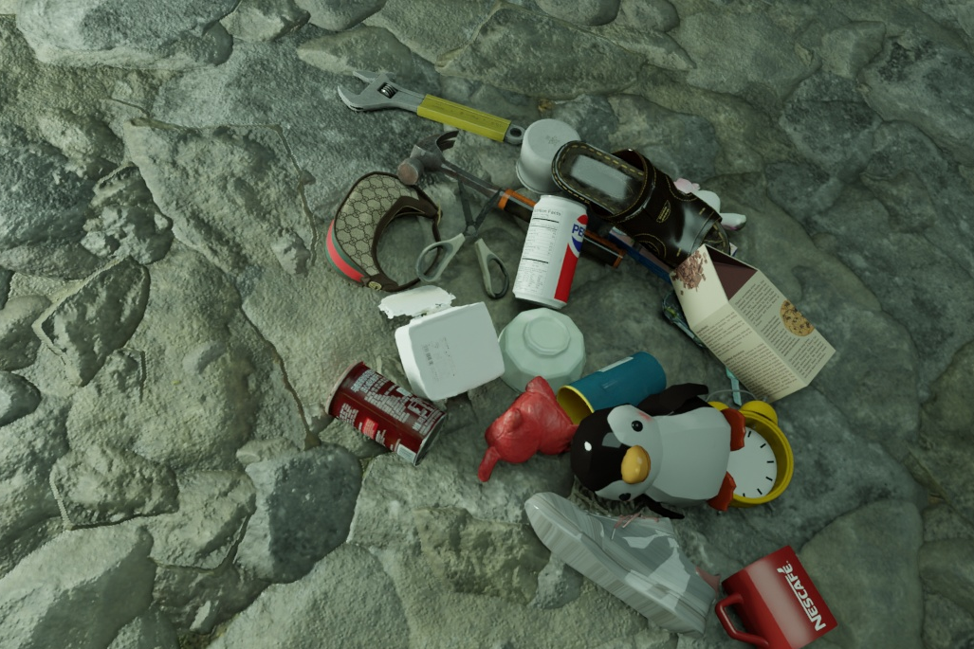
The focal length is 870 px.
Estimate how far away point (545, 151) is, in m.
1.18
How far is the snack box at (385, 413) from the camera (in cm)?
98.9
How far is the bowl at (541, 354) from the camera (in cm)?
106.8
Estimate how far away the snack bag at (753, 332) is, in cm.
109.0
